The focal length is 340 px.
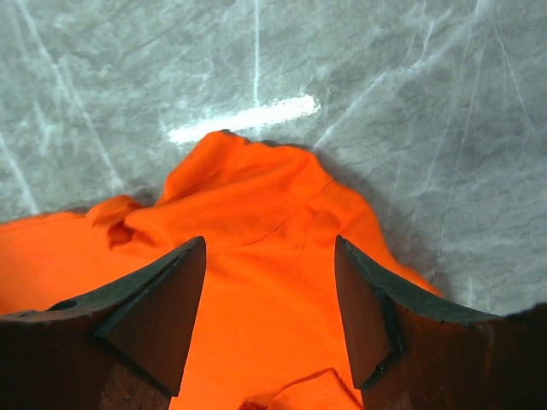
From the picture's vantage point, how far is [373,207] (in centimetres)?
21.2

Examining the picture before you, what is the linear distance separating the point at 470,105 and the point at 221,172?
15.4 centimetres

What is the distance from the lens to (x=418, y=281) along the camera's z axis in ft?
0.665

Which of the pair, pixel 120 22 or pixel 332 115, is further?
pixel 120 22

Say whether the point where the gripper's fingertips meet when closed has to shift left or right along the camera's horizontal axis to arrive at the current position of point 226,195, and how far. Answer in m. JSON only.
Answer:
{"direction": "left", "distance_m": 0.029}

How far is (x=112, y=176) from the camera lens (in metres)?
0.272

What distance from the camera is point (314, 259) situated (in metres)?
0.229

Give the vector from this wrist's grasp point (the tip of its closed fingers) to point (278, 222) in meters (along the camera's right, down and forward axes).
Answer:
(0.004, -0.006, 0.077)

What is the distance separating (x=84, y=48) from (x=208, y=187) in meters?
0.141

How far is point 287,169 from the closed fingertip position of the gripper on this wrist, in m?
0.071

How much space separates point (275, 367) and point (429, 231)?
0.556ft

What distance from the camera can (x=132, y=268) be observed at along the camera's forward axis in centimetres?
29.3

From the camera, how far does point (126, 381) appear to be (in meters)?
0.075

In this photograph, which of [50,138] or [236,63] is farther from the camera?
[50,138]

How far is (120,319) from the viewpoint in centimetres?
7.1

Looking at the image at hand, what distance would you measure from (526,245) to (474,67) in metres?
0.104

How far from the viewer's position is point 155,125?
245 mm

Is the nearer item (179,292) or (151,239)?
(179,292)

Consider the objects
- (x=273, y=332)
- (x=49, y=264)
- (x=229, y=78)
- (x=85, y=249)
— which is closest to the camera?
(x=229, y=78)

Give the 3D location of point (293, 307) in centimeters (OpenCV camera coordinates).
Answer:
(1.0, 7.8, 25.1)

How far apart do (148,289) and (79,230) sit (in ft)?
0.826

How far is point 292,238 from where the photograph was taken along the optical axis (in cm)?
22.9

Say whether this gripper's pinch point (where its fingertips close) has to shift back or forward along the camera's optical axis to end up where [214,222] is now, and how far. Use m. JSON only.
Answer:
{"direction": "forward", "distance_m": 0.074}

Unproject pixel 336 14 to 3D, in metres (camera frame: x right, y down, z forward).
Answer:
(0.031, -0.105, 0.185)

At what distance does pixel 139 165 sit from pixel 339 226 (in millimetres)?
161

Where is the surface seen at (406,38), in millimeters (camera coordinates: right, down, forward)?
(67, -88, 178)

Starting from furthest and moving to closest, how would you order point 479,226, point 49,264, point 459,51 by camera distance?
point 49,264
point 479,226
point 459,51
